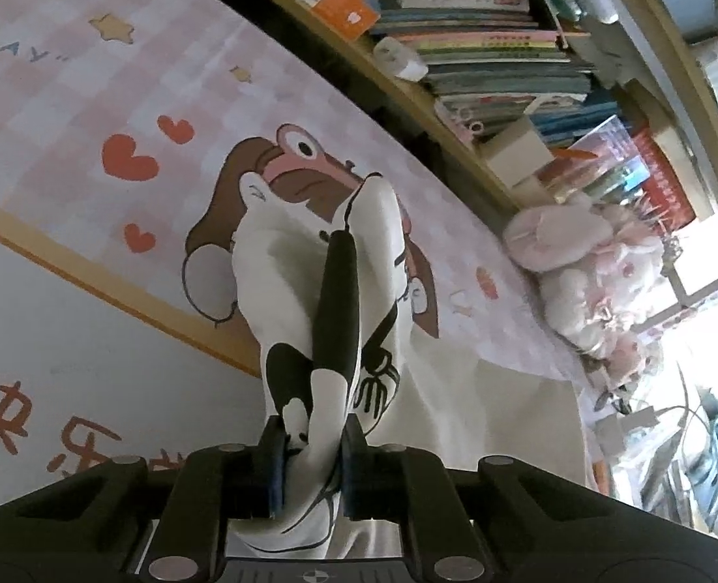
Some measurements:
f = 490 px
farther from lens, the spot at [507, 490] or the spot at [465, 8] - The spot at [465, 8]
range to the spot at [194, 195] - 0.247 m
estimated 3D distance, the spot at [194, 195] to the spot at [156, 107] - 0.067 m
